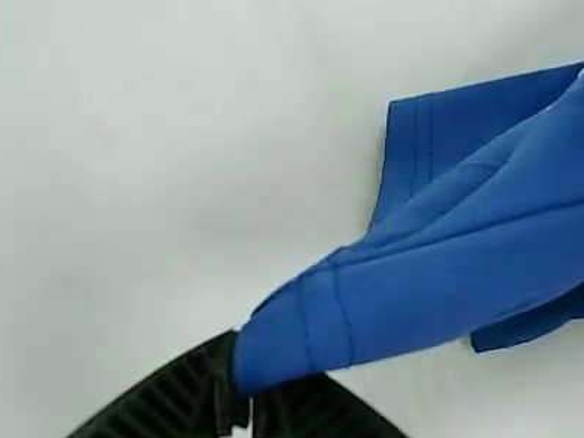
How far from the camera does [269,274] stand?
12.25 inches

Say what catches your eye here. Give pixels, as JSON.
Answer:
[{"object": "blue shirt", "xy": [516, 238]}]

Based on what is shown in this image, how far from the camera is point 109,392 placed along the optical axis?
33.8 centimetres

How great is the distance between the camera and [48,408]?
35.1 cm

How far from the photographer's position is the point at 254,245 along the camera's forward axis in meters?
0.315

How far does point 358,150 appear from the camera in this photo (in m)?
0.300

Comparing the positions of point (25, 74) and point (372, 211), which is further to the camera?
point (25, 74)

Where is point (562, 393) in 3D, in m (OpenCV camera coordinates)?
(0.110, 0.071, 0.265)

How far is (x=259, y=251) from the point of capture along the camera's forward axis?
0.314 meters

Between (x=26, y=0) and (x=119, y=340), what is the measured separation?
0.631ft

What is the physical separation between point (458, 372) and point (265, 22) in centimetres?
18.4

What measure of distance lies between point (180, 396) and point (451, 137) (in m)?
0.188

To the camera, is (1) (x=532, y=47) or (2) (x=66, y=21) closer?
(1) (x=532, y=47)

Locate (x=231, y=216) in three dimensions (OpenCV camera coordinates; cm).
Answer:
(-2.9, -0.1, 32.0)

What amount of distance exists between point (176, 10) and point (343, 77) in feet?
0.313

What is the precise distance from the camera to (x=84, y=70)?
35.1 cm

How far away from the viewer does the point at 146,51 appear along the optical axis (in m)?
0.339

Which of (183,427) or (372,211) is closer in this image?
(183,427)
